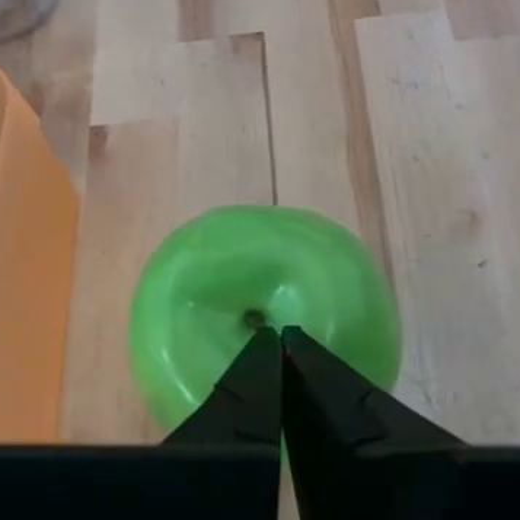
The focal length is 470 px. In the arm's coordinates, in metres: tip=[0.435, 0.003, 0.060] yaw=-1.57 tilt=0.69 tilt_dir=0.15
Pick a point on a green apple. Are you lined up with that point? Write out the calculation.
Green apple: pixel (260, 265)
Where the gripper would land if lowered vertically: (288, 375)
Gap right in the image ≈ -0.005 m
Gap up in the image ≈ 0.021 m
Image right, in the arm's axes = (cos(yaw), sin(yaw)) = (cos(-1.57), sin(-1.57)) = (0.001, -1.000)
Image up, in the arm's axes = (-sin(yaw), cos(yaw)) = (1.000, 0.001)
Move = gap right · image right + gap up · image up = -0.005 · (0.001, -1.000) + 0.021 · (1.000, 0.001) = (0.021, 0.005) m
Target = tip + move = (0.435, 0.003) + (0.021, 0.005) = (0.456, 0.008) m
Distance to move = √(0.021² + 0.005²) = 0.022 m
Lined up (within 0.02 m)? 0.022 ≥ 0.02, so no
